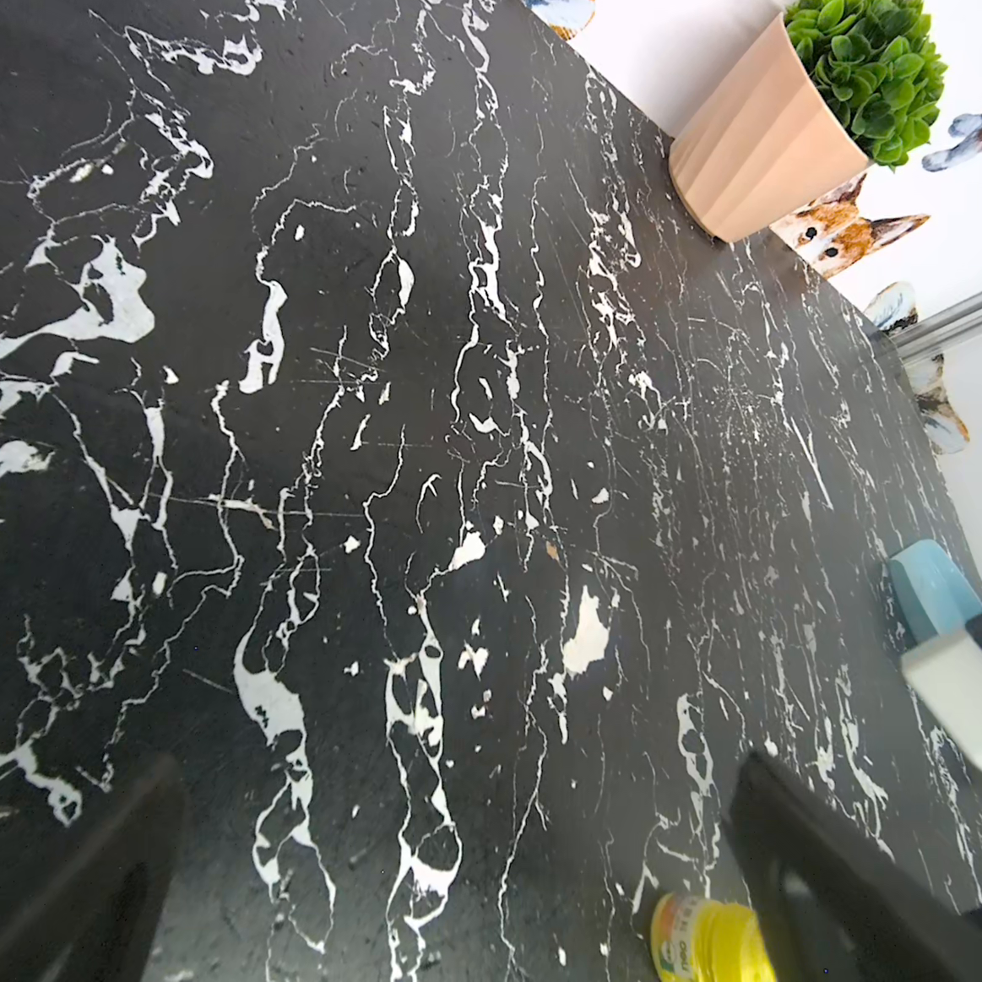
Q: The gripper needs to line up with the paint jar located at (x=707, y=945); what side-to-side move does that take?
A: About 9.4 cm right, I think.
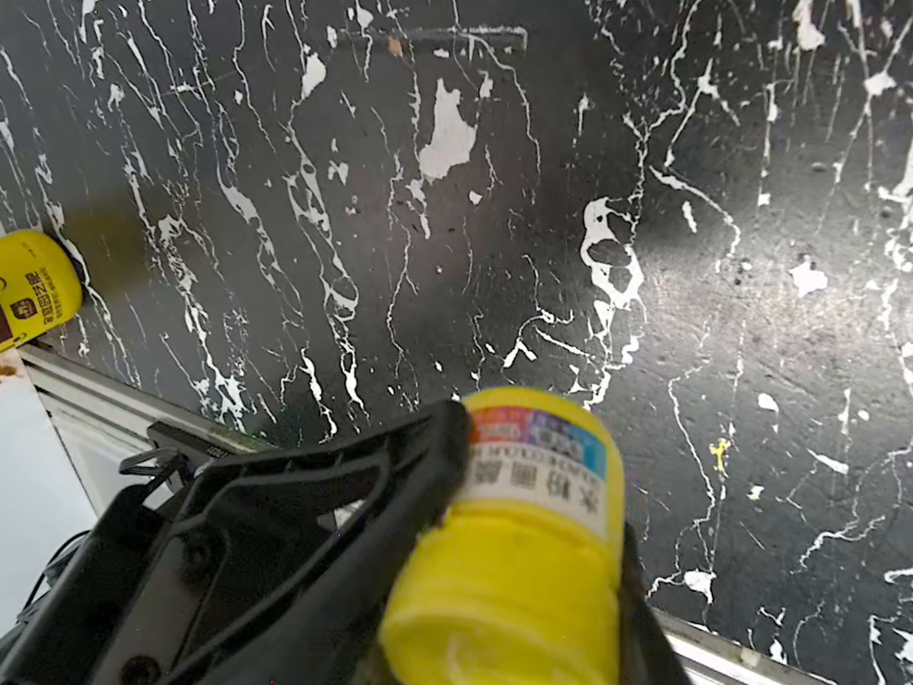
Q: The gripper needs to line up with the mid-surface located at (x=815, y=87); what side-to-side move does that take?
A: About 9.0 cm right, I think.
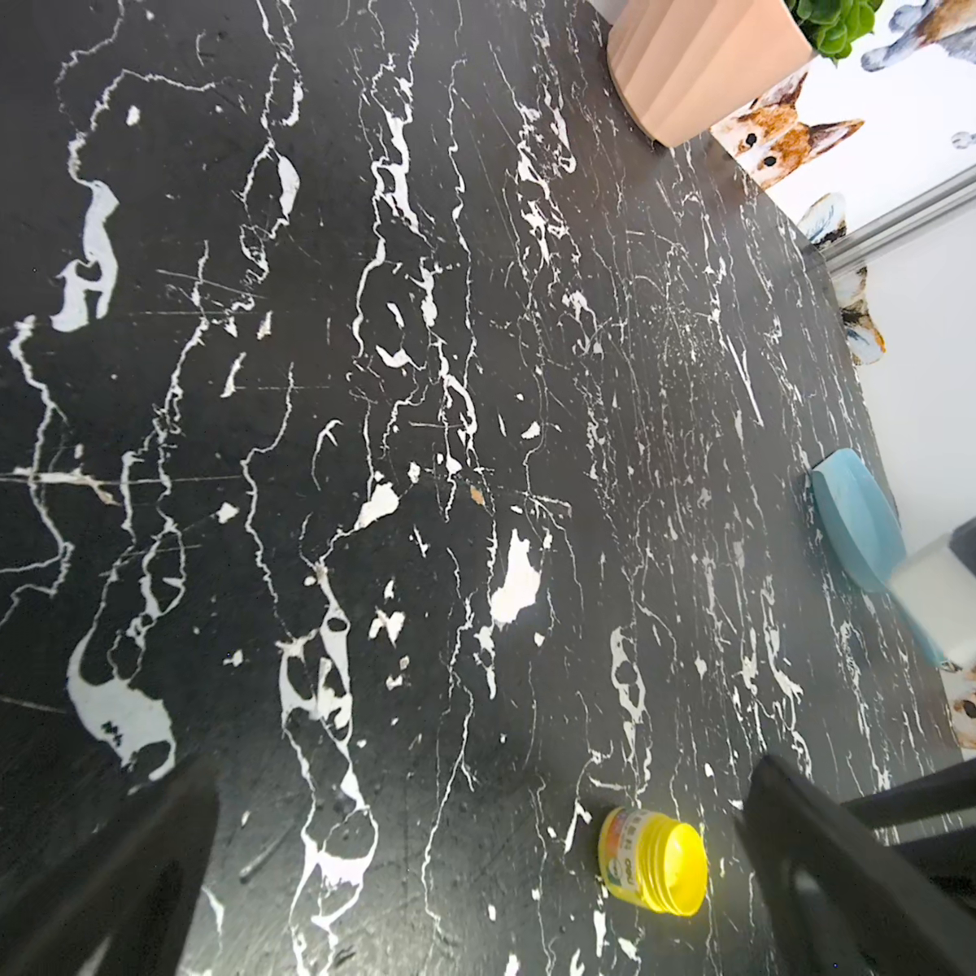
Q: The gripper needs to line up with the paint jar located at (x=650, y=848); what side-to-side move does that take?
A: About 6.5 cm right, I think.
